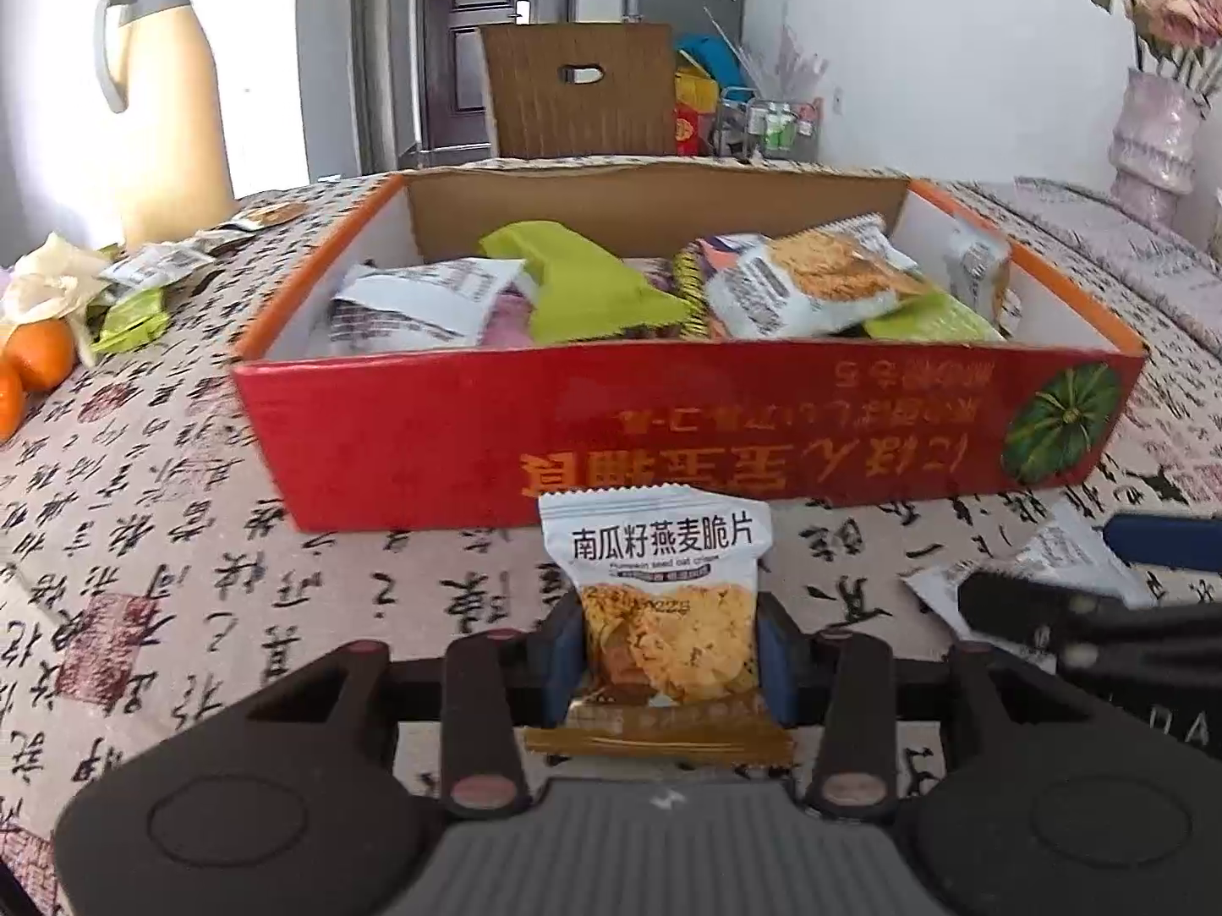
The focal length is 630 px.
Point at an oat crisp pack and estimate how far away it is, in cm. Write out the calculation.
Location: (660, 567)
Opposite edges: (658, 755), (673, 485)
Size in the image = √((673 − 658)² + (755 − 485)²) = 270 px
True size ≈ 6.2 cm
Distance from the camera = focal length × true size ÷ size in the image = 630 × 6.2 ÷ 270 = 14.5 cm
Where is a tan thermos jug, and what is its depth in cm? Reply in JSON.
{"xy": [190, 150], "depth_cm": 42.5}
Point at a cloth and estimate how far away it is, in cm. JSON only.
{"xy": [161, 585], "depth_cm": 16.7}
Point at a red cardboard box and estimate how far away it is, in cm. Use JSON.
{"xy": [430, 436], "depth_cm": 17.4}
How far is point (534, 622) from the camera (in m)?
0.177
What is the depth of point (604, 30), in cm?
104.0
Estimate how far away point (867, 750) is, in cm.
6.6
